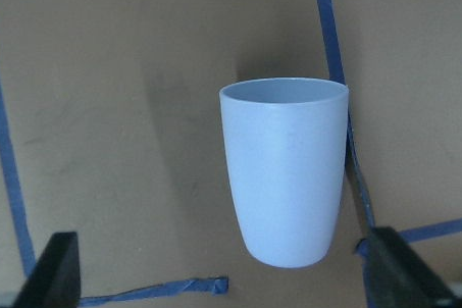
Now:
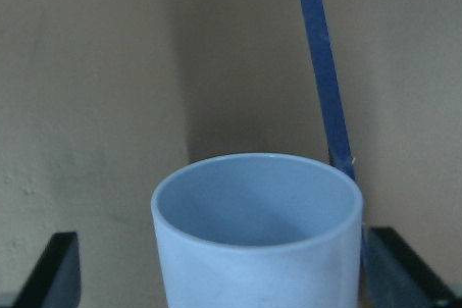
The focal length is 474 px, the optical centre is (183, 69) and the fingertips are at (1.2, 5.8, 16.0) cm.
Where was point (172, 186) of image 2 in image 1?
[230, 92]
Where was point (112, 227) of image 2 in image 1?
[186, 124]
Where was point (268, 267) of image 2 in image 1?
[291, 114]
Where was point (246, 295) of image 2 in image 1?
[278, 131]
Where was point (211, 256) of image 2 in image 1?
[258, 111]
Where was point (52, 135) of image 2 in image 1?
[150, 63]
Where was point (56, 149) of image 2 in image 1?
[152, 72]
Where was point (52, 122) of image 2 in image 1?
[150, 55]
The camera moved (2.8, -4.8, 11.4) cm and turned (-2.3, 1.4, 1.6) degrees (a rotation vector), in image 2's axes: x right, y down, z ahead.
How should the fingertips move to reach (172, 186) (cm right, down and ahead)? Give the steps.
Match in image 1: (230, 92)
Lens distortion: small
Without the rotation = (230, 92) rotated by (2.3, -1.4, -1.6) degrees = (219, 72)
Shift in y = 72 - 186 = -114 px
Pixels from centre = 72 - 69 = 3 px
Depth = (focal length * move down - pixels from centre * move ahead) / shift = (474 * (-4.8) - 3 * 11.4) / (-114) = (-2275.2 - 34.2) / (-114) = -2309.4 / (-114) = 20.3 cm
Right of the camera = (x - centre x) * depth / focal length = (172 - 183) * 20.3 / 474 = -0.5 cm
Down from the camera = (y - centre y) * depth / focal length = (186 - 69) * 20.3 / 474 = 5.0 cm
From the fingertips = (right, down, depth) - fingertips = (-0.5, 5.0, 20.3) - (1.2, 5.8, 16.0) = (-1.7, -0.8, 4.3) cm
Is that point where the fingertips would close? no
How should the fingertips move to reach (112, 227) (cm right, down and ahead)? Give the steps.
Match in image 1: (186, 124)
Lens distortion: small
Without the rotation = (186, 124) rotated by (2.3, -1.4, -1.6) degrees = (176, 105)
Shift in y = 105 - 227 = -122 px
Pixels from centre = 105 - 69 = 36 px
Depth = (focal length * move down - pixels from centre * move ahead) / shift = (474 * (-4.8) - 36 * 11.4) / (-122) = (-2275.2 - 410.4) / (-122) = -2685.6 / (-122) = 22.0 cm
Right of the camera = (x - centre x) * depth / focal length = (112 - 183) * 22.0 / 474 = -3.3 cm
Down from the camera = (y - centre y) * depth / focal length = (227 - 69) * 22.0 / 474 = 7.3 cm
From the fingertips = (right, down, depth) - fingertips = (-3.3, 7.3, 22.0) - (1.2, 5.8, 16.0) = (-4.5, 1.5, 6.0) cm
Is that point where the fingertips would close? no
